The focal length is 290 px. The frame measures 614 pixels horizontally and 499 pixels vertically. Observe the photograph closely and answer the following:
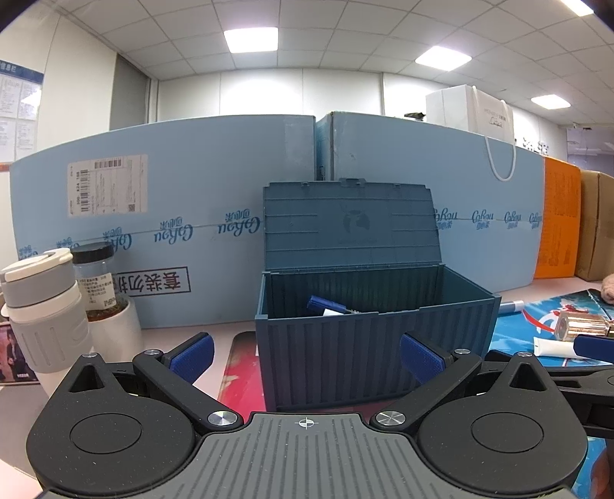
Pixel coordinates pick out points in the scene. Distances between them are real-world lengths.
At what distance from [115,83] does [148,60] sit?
592mm

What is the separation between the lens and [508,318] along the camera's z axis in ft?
1.165

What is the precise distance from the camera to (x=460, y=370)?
8.0cm

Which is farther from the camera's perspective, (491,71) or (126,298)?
(491,71)

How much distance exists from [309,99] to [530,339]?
4.069 meters

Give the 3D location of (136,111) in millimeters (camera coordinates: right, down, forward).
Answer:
(-2294, -2051, 2895)

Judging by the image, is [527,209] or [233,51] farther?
[233,51]

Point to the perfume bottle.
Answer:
(581, 331)

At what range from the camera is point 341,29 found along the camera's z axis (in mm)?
2300

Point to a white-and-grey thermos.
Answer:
(42, 315)

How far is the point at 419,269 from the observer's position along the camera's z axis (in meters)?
0.313

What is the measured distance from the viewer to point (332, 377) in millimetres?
216

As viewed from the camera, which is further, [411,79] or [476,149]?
[411,79]

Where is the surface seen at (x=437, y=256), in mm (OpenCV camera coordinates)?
(153, -11, 316)

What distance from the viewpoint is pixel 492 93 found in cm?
342.2

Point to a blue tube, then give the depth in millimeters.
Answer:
(326, 304), 287 millimeters

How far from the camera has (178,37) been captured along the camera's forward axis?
84.08 inches

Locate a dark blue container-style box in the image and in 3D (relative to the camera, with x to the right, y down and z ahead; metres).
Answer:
(376,346), at (0.053, 0.062, 0.212)

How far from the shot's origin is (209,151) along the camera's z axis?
318 mm

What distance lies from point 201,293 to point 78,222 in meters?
0.206

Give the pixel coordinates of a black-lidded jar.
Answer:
[98, 284]

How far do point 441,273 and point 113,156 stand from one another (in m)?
0.432
